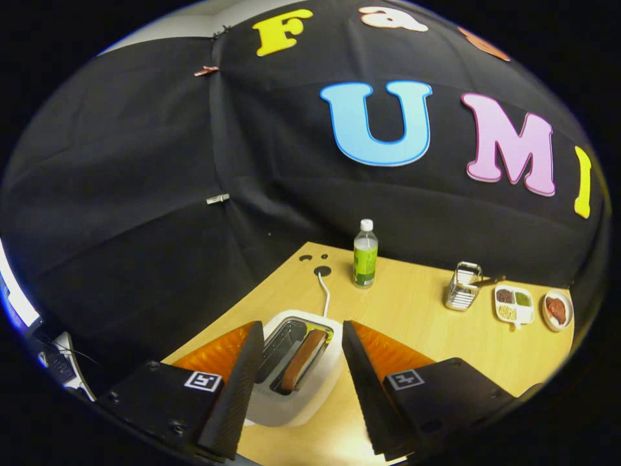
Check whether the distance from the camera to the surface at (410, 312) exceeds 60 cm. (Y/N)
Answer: N
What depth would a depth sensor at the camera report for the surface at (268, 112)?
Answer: approximately 66.2 cm
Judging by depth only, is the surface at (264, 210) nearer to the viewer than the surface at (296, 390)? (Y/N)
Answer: N
